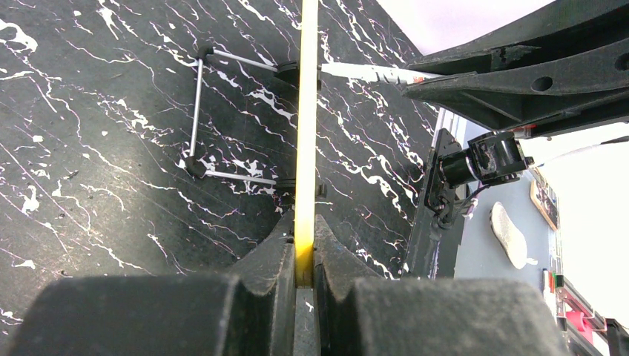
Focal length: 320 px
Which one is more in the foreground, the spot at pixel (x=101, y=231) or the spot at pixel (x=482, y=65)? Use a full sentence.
From the camera's viewpoint, the closer of the spot at pixel (x=101, y=231) and the spot at pixel (x=482, y=65) is the spot at pixel (x=482, y=65).
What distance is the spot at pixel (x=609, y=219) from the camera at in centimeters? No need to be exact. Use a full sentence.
From the viewpoint of this photo, the spot at pixel (x=609, y=219) is 93 cm away.
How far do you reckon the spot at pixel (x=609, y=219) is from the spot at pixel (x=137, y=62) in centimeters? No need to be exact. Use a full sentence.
Measured point to point, the spot at pixel (x=609, y=219) and the spot at pixel (x=137, y=62) are 124 cm apart.
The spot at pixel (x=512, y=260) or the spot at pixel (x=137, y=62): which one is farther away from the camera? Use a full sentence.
Comparing the spot at pixel (x=137, y=62) and the spot at pixel (x=512, y=260), the more distant object is the spot at pixel (x=512, y=260).
